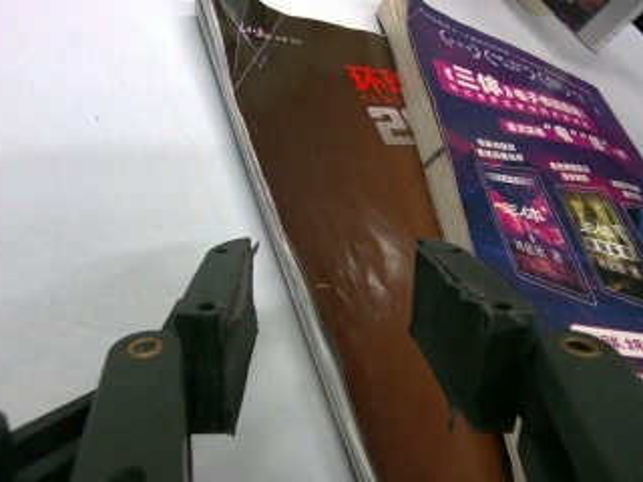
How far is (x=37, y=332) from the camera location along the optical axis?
103 mm

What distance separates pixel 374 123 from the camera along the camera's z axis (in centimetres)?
19.7

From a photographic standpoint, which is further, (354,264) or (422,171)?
(422,171)

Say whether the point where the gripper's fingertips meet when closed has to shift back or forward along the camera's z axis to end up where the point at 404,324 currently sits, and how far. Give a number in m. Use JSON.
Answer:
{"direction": "forward", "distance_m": 0.032}

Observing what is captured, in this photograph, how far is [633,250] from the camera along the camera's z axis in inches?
8.50

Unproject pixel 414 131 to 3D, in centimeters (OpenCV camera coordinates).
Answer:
(4.3, -5.1, 20.5)

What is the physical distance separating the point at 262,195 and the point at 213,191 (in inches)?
0.65

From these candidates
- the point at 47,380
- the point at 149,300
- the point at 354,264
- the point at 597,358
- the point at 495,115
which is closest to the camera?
the point at 597,358

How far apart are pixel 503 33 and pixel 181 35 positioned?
0.856ft

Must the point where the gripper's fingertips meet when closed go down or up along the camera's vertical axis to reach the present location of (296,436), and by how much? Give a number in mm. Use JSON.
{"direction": "down", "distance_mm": 45}

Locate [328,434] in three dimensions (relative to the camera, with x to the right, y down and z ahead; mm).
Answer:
(2, 53, 120)

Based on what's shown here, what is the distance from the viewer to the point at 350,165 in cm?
17.5

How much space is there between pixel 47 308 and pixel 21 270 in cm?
1.3

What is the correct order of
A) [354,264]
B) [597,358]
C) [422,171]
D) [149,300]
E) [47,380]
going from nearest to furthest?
1. [597,358]
2. [47,380]
3. [149,300]
4. [354,264]
5. [422,171]

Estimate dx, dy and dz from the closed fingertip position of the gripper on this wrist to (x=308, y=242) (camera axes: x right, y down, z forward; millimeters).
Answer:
(-8, -7, 32)

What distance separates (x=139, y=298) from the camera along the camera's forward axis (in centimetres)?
11.8

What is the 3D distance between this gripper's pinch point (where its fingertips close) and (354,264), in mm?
36

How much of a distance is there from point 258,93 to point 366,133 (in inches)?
1.96

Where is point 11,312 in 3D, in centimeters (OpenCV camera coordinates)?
(-7.6, 1.8, 10.2)

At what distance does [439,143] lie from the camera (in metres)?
0.192

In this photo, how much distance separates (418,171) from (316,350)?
0.100 metres

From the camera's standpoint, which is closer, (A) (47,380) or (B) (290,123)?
(A) (47,380)

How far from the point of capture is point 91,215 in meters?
0.124

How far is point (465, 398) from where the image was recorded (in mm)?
79

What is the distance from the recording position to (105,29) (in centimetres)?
16.5

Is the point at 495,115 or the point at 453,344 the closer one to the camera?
the point at 453,344

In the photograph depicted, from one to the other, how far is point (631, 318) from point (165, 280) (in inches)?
7.26
